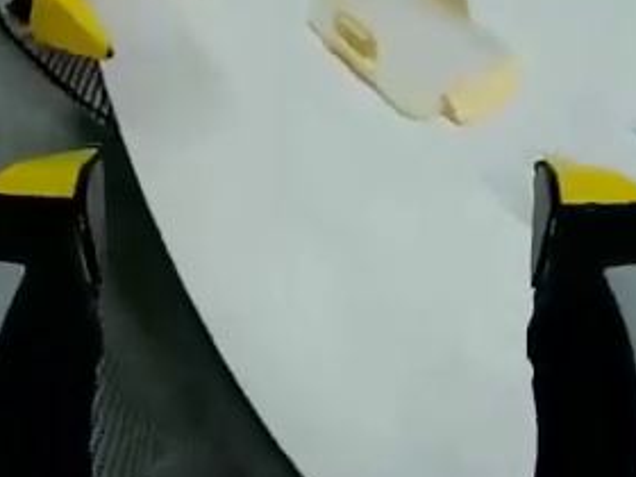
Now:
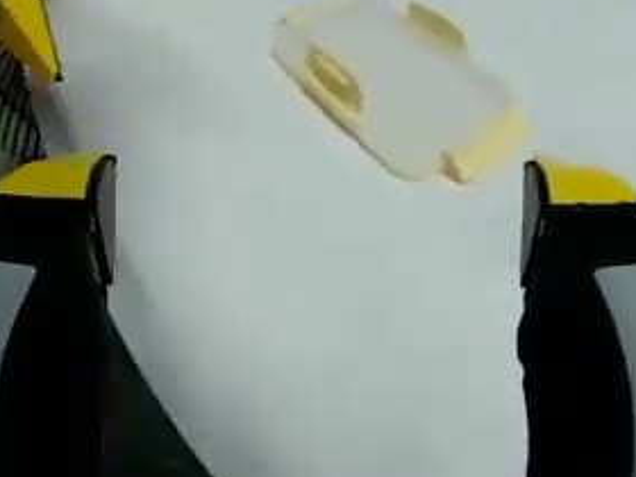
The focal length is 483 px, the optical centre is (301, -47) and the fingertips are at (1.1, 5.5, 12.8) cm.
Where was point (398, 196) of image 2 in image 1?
[405, 133]
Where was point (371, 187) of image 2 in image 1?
[381, 126]
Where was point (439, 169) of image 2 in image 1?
[439, 110]
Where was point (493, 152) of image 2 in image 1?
[489, 98]
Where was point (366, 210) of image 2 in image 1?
[374, 139]
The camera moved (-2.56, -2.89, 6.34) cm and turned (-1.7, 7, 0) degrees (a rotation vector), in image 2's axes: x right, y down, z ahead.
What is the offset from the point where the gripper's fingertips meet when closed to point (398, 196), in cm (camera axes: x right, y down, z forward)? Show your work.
Match in image 1: (405, 133)
Lens distortion: too large to triangulate
Depth by eye ≈ 24.3 cm
Right of the camera ≈ 5.4 cm
Down from the camera ≈ 13.7 cm
Offset = (right, down, depth) − fingertips = (5.4, 13.7, 24.3) − (1.1, 5.5, 12.8) = (4.3, 8.2, 11.5) cm
If I closed now, would that point be between the fingertips? no
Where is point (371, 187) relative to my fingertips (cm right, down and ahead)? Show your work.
Match in image 1: (381, 126)
Lens distortion: too large to triangulate
Depth by eye ≈ 25.0 cm
Right of the camera ≈ 4.0 cm
Down from the camera ≈ 13.4 cm
Offset = (right, down, depth) − fingertips = (4.0, 13.4, 25.0) − (1.1, 5.5, 12.8) = (2.9, 7.9, 12.2) cm
If I closed now, would that point be between the fingertips? no
